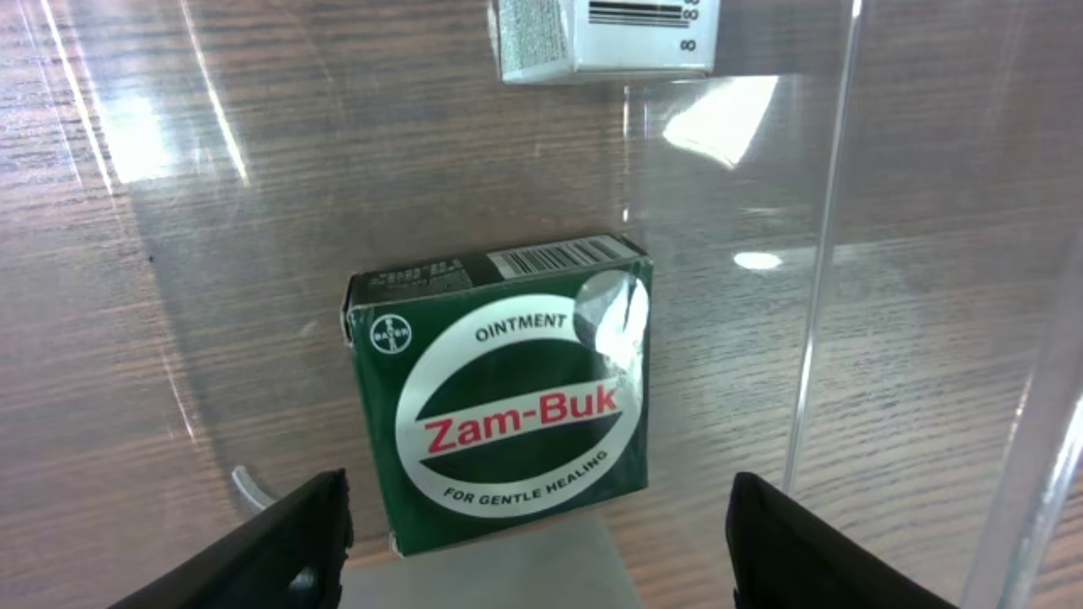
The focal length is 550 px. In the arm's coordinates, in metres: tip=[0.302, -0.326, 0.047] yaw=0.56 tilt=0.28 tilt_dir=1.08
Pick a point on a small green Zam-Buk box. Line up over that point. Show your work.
Small green Zam-Buk box: pixel (498, 335)
Going straight down, the gripper lands at: (511, 428)
Offset right in the picture ≈ -0.002 m
Offset up in the picture ≈ 0.021 m
Picture right, in the arm's axes = (cos(yaw), sin(yaw)) = (cos(0.56), sin(0.56)) = (0.847, 0.531)
Picture up, in the arm's axes = (-sin(yaw), cos(yaw)) = (-0.531, 0.847)
Move = offset right · picture right + offset up · picture up = -0.002 · (0.847, 0.531) + 0.021 · (-0.531, 0.847) = (-0.013, 0.017) m
Target = tip + move = (0.302, -0.326) + (-0.013, 0.017) = (0.289, -0.309) m
Length of the move = √((-0.013)² + 0.017²) = 0.021 m
Lined up to begin with (within 0.02 m)? 0.021 ≥ 0.02, so no
